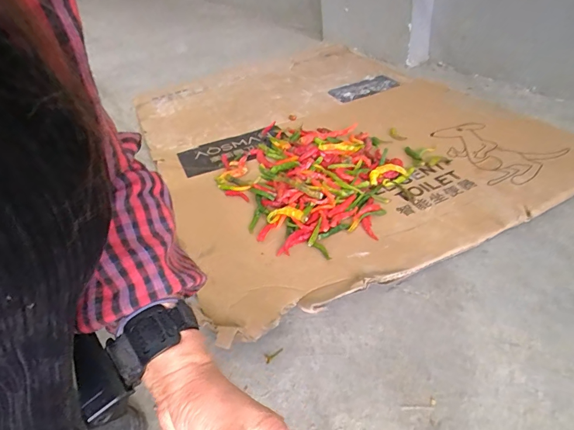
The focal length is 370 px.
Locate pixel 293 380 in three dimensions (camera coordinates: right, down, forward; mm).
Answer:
(7, 194, 438)

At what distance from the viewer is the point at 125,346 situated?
291mm

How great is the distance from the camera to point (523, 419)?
38.0cm

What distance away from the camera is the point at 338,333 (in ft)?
1.548

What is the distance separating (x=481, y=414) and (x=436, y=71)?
991 millimetres

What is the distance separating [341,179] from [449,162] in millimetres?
220

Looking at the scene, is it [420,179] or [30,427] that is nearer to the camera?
[30,427]

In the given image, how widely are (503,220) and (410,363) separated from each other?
0.282 m

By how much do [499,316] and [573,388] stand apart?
0.315ft

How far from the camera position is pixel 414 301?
498mm

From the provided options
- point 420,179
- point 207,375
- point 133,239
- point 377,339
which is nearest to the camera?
point 207,375

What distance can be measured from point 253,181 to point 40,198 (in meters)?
0.573

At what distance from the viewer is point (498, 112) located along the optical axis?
89.5 cm

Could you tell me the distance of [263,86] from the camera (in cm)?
114.3

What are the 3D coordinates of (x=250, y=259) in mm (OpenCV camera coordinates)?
(-57, 70, 580)

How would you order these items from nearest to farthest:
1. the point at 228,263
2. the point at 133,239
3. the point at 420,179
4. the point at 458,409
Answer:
the point at 133,239, the point at 458,409, the point at 228,263, the point at 420,179

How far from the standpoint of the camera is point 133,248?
0.299 metres

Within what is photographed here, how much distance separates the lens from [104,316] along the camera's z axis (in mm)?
276

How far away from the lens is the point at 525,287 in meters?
0.492

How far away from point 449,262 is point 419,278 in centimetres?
5.8

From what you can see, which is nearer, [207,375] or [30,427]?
[30,427]

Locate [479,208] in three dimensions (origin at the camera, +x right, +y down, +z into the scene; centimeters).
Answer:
(31.3, -1.0, 60.4)

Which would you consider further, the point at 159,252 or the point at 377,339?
the point at 377,339
